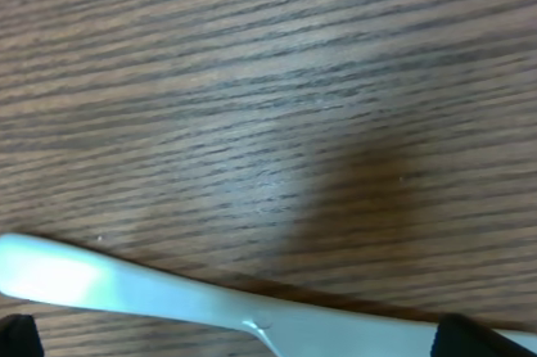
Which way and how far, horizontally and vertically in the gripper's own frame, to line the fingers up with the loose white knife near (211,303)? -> 0.6 centimeters to the left; 2.0 centimeters down
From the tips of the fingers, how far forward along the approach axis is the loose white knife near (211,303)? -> Roughly 3.3 centimeters
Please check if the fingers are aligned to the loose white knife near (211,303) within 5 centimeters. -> Yes
